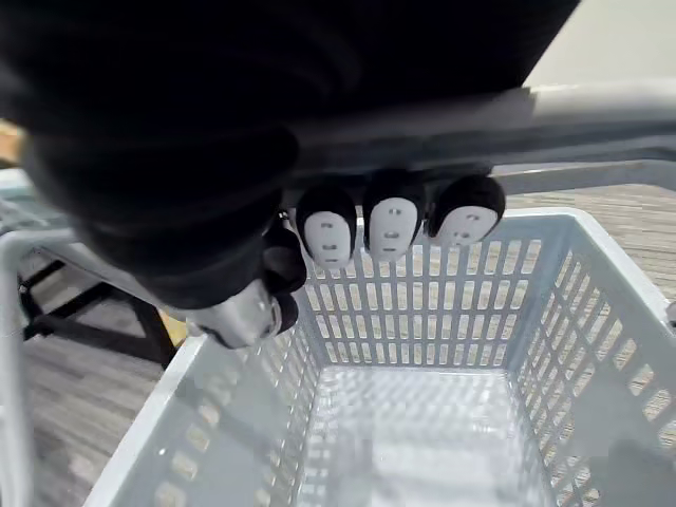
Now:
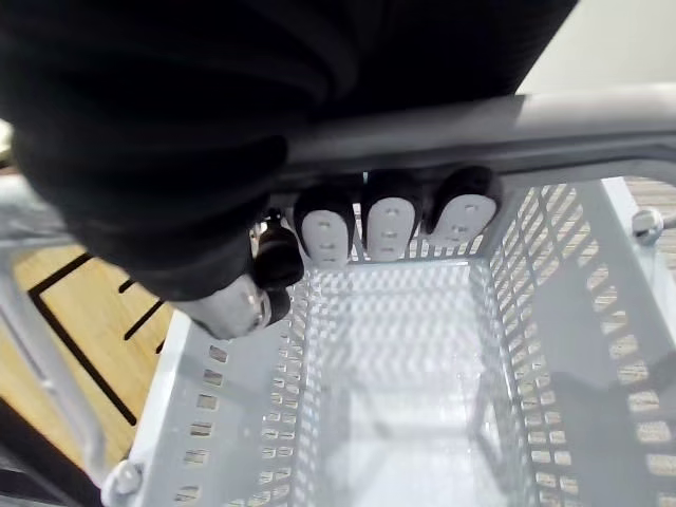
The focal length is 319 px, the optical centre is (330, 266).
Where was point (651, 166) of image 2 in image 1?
on the gripper
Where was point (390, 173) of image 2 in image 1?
on the gripper
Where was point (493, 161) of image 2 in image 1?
on the gripper
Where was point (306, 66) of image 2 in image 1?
on the gripper
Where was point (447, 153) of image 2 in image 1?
on the gripper
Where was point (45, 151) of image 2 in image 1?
on the gripper
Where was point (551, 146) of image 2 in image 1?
on the gripper
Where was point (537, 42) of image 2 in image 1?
on the gripper
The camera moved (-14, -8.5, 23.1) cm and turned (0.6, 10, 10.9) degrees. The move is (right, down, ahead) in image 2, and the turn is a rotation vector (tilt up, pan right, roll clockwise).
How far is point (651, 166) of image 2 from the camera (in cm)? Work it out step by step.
In image 1: it moves with the camera, so can't triangulate
Depth ≈ 8.0 cm
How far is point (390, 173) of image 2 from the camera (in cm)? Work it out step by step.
In image 1: it moves with the camera, so can't triangulate
Depth ≈ 7.8 cm
